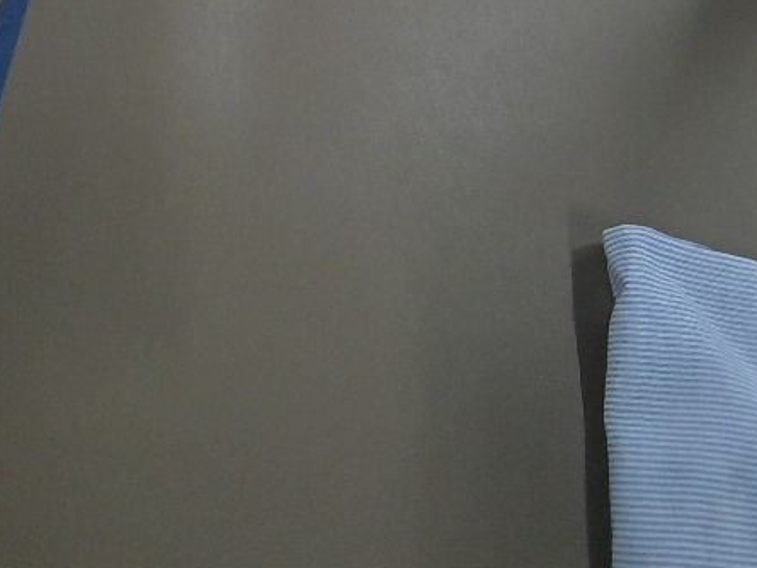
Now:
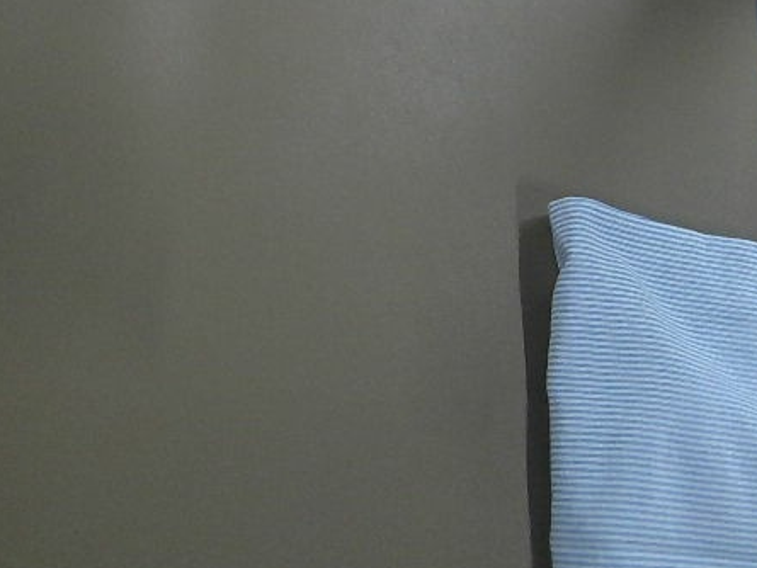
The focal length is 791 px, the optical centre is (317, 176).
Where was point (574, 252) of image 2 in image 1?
[630, 281]
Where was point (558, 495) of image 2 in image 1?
[620, 533]
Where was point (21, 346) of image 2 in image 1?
[76, 377]
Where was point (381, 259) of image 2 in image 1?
[435, 288]
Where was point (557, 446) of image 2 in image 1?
[617, 482]
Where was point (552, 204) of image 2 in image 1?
[606, 232]
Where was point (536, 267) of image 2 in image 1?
[591, 296]
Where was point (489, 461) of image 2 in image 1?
[547, 497]
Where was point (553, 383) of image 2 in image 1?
[612, 416]
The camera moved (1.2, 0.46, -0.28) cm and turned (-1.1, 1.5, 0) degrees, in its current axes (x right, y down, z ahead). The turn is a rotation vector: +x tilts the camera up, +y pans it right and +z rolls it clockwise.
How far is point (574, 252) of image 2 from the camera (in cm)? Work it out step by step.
Same point in image 1: (630, 281)
Lens distortion: small
Without the rotation = (630, 281) rotated by (1.1, -1.5, 0) degrees = (606, 265)
Parallax in x = 606 − 574 = 32 px
Pixels from centre = 606 − 317 = 289 px
Depth = (focal length × move right − pixels from centre × move ahead) ÷ parallax = (791 × 1.2 − 289 × (-0.28)) ÷ 32 = (949.2 − (-80.92)) ÷ 32 = 1030.12 ÷ 32 = 32.2 cm
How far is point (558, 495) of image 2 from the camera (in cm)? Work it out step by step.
Same point in image 1: (620, 533)
Lens distortion: small
Without the rotation = (620, 533) rotated by (1.1, -1.5, 0) degrees = (594, 512)
Parallax in x = 594 − 558 = 36 px
Pixels from centre = 594 − 317 = 277 px
Depth = (focal length × move right − pixels from centre × move ahead) ÷ parallax = (791 × 1.2 − 277 × (-0.28)) ÷ 36 = (949.2 − (-77.56)) ÷ 36 = 1026.76 ÷ 36 = 28.5 cm
